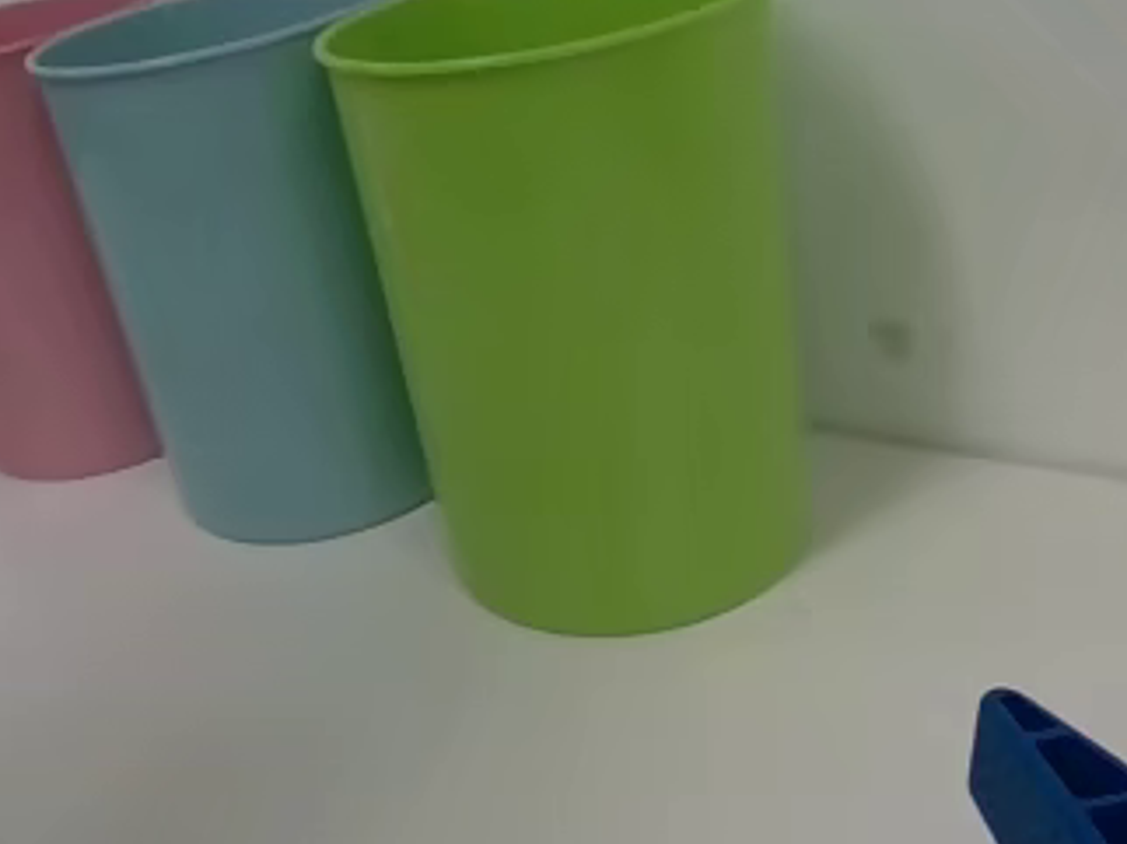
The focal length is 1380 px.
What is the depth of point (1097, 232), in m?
0.509
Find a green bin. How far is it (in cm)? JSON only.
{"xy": [579, 232], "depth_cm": 44.4}
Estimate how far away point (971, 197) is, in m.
0.533
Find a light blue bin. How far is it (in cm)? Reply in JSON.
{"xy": [215, 187], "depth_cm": 54.0}
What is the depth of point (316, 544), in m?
0.619
